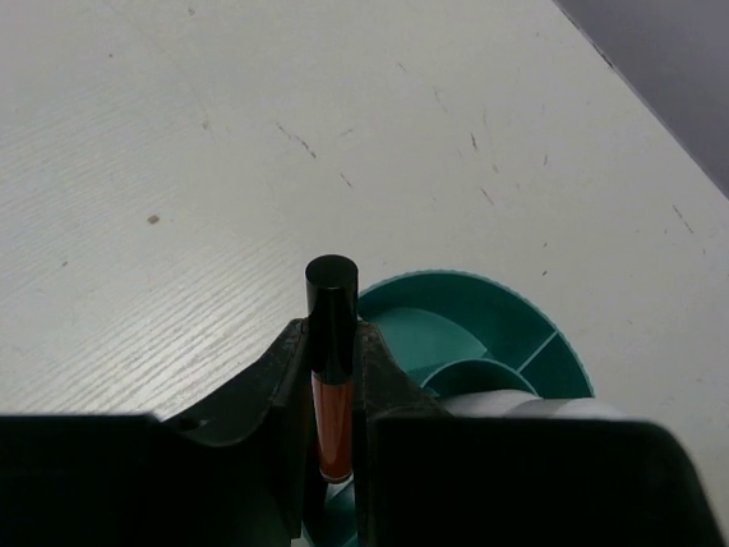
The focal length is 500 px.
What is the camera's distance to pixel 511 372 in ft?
0.674

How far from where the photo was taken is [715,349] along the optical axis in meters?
0.380

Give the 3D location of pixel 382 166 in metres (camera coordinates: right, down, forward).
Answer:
(0.012, -0.075, 0.354)

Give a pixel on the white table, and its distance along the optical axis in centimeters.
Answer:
[146, 156], 31.4 centimeters

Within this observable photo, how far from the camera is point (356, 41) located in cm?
37.8

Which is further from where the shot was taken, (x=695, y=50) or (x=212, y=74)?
(x=695, y=50)

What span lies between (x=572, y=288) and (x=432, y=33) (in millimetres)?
226

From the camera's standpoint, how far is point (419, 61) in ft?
1.273

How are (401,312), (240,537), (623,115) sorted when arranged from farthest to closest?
(623,115)
(401,312)
(240,537)

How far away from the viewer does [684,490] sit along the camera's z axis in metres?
0.031

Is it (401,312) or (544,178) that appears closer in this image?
(401,312)

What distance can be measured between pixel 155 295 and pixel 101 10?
204 millimetres

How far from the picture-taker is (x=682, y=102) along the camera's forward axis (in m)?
0.452

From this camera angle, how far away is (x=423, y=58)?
0.389 meters

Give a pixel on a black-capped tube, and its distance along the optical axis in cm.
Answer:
(331, 294), 12.5 cm

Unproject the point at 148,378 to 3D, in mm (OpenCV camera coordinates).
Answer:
(-122, 59, 278)

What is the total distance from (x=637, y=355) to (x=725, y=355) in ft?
0.260

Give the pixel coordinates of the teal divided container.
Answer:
[458, 279]

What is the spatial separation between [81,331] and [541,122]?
359 millimetres

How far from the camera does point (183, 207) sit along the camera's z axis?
31.1 centimetres
